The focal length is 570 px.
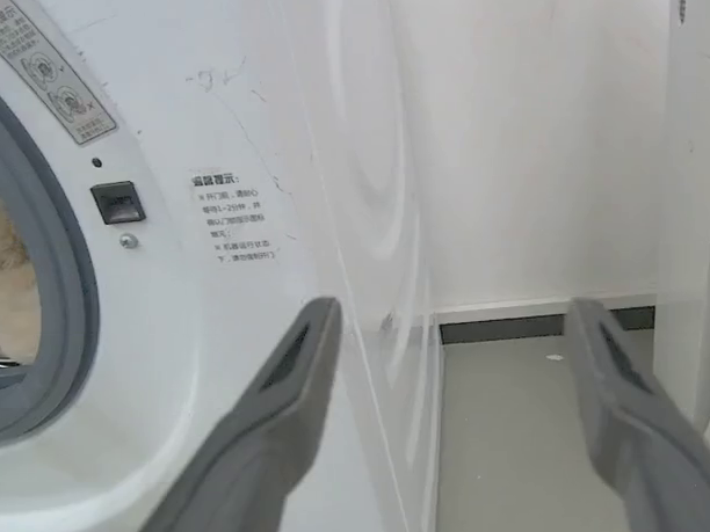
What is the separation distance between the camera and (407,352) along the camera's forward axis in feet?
1.870

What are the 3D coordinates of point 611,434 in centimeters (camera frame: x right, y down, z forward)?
(3.9, 2.6, 8.1)

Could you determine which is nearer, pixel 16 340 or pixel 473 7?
pixel 16 340

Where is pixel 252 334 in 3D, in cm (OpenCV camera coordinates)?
(-5.5, 3.8, 32.4)

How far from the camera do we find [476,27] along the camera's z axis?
0.703 meters

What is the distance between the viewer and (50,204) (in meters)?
0.329

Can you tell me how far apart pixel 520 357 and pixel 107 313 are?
2.210ft

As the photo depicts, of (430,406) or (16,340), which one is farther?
(430,406)

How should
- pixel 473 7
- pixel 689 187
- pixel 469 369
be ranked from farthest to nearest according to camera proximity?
pixel 469 369, pixel 473 7, pixel 689 187

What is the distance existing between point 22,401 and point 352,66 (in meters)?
0.327

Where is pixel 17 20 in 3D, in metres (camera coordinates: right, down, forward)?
(-0.152, -0.112, 0.284)

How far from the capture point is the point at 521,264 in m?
0.850

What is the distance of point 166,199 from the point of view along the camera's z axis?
0.960 ft

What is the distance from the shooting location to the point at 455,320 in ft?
3.032

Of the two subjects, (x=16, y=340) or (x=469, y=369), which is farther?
(x=469, y=369)

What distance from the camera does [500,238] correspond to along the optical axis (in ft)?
2.742

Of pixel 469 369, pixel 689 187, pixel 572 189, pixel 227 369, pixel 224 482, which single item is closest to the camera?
pixel 224 482

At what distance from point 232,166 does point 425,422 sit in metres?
0.443

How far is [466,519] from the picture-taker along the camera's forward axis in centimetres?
64.6

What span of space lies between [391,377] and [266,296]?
0.191m

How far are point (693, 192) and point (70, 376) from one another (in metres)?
0.524

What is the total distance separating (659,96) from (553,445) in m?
0.471

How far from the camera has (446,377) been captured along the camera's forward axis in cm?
88.9
